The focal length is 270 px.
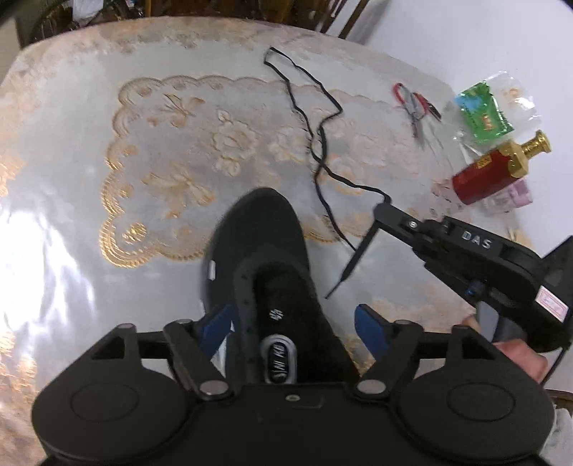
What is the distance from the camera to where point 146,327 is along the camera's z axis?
9.08 inches

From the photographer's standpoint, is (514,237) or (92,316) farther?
(514,237)

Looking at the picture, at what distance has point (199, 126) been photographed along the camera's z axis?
32.0cm

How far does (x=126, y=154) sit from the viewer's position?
0.889 feet

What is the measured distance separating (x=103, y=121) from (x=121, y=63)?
0.477 feet

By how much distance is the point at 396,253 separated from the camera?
1.242 ft

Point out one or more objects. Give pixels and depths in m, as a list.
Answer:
- bottle [479, 175]: 0.429 m

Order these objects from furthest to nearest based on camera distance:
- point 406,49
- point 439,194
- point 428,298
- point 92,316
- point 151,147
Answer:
1. point 406,49
2. point 439,194
3. point 428,298
4. point 151,147
5. point 92,316

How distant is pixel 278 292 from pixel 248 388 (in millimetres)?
150

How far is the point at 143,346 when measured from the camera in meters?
0.08

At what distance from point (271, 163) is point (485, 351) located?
324 mm

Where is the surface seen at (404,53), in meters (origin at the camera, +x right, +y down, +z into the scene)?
(0.480, -0.834, 0.865)

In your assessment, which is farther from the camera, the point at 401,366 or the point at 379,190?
the point at 379,190

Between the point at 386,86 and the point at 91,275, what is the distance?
677mm

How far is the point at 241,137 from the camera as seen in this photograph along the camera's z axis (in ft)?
1.11

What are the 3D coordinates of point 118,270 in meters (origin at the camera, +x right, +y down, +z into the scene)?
(-0.184, 0.026, 0.235)

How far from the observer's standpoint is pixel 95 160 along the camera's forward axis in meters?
0.25

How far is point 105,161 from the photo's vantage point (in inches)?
10.14
